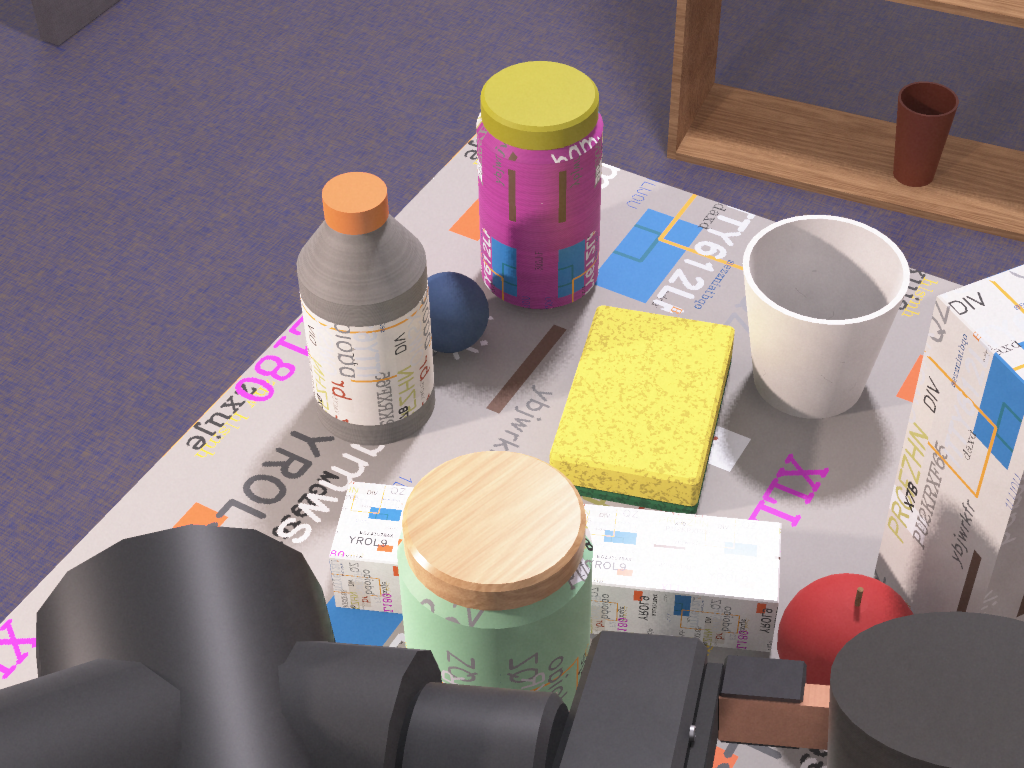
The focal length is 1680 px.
Query: Tell me the distance between the surface at (512, 7) and the cup located at (826, 288). Use m. No need to be exact.
Result: 1.58
Query: What is the depth value of the sponge located at (644, 409), in m? No need to be exact.
Result: 0.83
Query: Compare the cup located at (826, 288) with the jar located at (498, 573): which one is closer to the camera?
Result: jar
